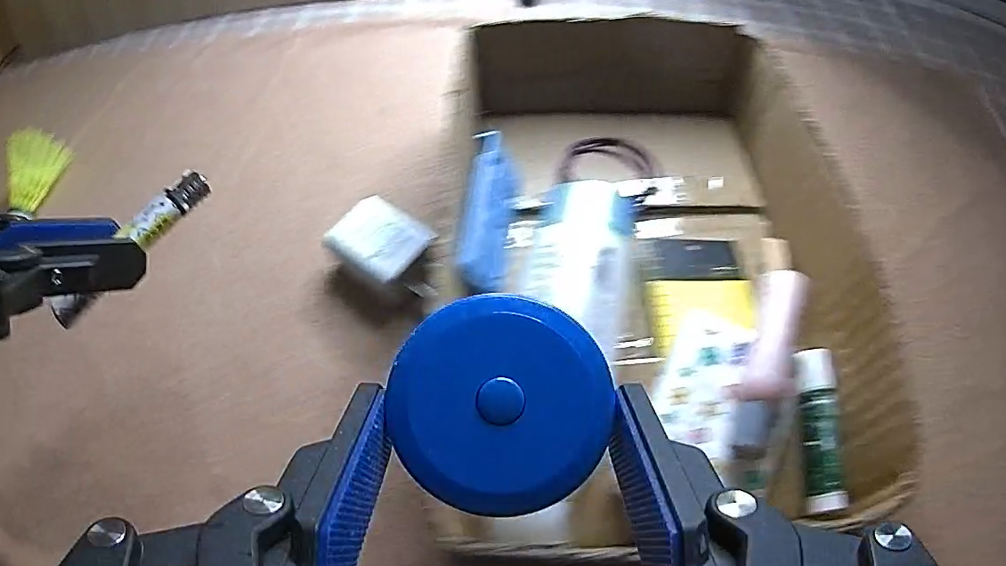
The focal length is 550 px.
Prompt: Before I do anything, I need to know how wide the round blue disc at x=502, y=391 is. Report lengths in cm.
Response: Approx. 4.7 cm

